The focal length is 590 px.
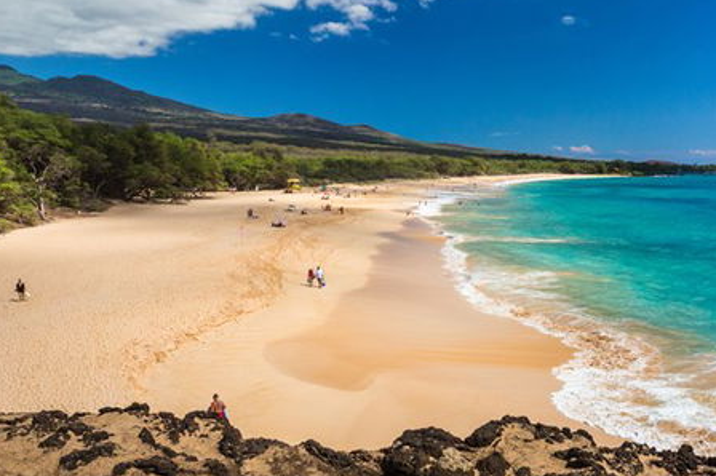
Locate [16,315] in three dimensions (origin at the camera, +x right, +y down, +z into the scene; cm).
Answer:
(-891, 213, 1800)

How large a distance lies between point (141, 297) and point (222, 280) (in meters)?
3.48

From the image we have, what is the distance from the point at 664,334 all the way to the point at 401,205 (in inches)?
1998

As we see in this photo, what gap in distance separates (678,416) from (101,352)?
41.6ft

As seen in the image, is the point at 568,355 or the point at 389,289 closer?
the point at 568,355

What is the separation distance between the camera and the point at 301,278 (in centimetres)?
2461

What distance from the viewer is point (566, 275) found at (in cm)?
2599

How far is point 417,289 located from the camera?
22.8m

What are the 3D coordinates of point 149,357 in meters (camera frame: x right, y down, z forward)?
(-4.54, 2.74, 14.56)

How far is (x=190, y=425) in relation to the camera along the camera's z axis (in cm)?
714

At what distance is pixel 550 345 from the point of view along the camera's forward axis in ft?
50.1

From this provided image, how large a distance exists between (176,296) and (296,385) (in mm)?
8861

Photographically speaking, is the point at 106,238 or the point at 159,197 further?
the point at 159,197

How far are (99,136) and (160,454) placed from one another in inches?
2153

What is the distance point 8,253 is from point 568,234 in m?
33.8

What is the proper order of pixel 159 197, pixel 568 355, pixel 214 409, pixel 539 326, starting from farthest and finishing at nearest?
pixel 159 197 > pixel 539 326 > pixel 568 355 > pixel 214 409

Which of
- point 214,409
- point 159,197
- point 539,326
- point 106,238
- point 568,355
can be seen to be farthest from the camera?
point 159,197

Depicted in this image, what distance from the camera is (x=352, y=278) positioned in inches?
977

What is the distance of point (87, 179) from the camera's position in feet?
182

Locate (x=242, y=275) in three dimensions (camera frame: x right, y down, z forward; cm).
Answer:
(-422, 150, 2424)

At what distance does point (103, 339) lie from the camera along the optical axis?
15.7 m

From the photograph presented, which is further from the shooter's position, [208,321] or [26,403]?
[208,321]

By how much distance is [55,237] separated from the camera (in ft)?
114
